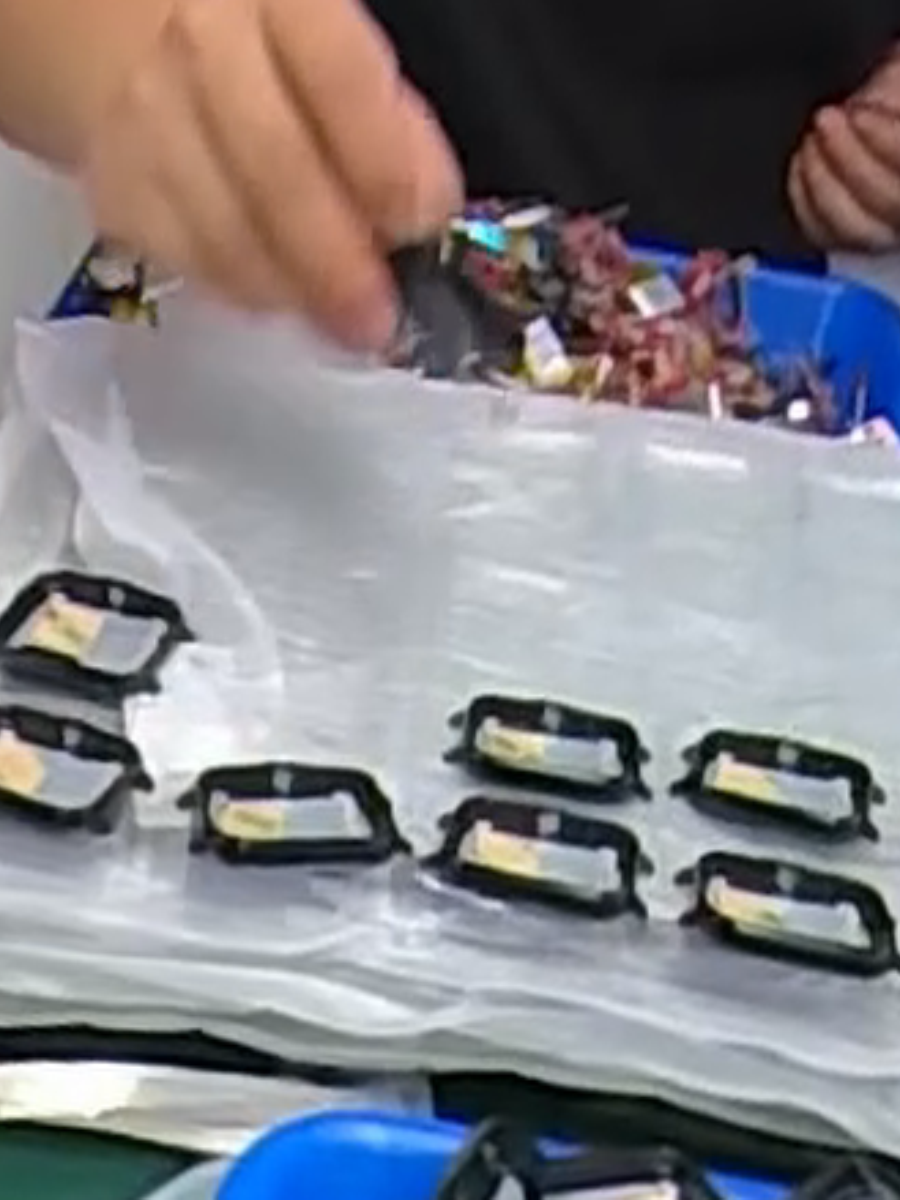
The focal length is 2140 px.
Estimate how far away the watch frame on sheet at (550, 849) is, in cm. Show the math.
Edge pixels: (442, 829), (645, 868)
Real size ≈ 4.6 cm
Size in pixels = √((645 - 442)² + (868 - 829)²) = 207 px
Distance from the camera = focal length × real size / size in pixels = 2140 × 4.6 / 207 = 47.6 cm
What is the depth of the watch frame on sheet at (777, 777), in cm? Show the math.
Edge pixels: (684, 759), (881, 801)
Real size ≈ 4.9 cm
Size in pixels = √((881 - 684)² + (801 - 759)²) = 201 px
Distance from the camera = focal length × real size / size in pixels = 2140 × 4.9 / 201 = 52.2 cm
